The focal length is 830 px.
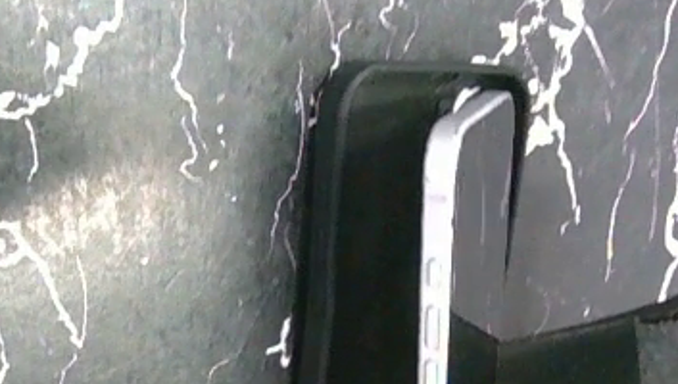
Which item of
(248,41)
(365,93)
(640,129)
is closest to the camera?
(248,41)

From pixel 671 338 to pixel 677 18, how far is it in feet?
0.430

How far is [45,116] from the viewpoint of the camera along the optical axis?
0.185m

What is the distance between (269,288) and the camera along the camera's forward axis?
0.770ft

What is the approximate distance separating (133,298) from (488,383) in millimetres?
121

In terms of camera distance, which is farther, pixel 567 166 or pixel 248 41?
pixel 567 166

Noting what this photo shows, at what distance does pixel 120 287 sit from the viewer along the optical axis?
20.6 centimetres

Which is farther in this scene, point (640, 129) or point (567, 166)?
point (640, 129)

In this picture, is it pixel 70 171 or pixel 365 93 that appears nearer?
pixel 70 171

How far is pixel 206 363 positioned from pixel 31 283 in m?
0.057

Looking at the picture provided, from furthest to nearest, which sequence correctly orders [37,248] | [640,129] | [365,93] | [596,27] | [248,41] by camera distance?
[640,129] → [596,27] → [365,93] → [248,41] → [37,248]

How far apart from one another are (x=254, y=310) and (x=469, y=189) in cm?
6.8

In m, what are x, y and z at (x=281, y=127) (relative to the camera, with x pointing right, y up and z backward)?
(-0.015, 0.016, -0.225)

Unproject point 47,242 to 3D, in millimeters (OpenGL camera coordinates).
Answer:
(-67, -12, -191)

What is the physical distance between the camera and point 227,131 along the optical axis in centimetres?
21.5

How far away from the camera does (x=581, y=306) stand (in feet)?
1.098

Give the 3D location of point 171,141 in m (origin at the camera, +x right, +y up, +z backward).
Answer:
(-0.041, 0.012, -0.205)

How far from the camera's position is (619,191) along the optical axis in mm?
329

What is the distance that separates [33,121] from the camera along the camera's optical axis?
0.184 metres

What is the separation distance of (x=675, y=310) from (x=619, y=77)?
3.75 inches

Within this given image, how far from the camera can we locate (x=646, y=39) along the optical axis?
1.028 feet

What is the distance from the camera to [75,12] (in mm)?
185

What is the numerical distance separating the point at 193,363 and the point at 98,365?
2.7cm
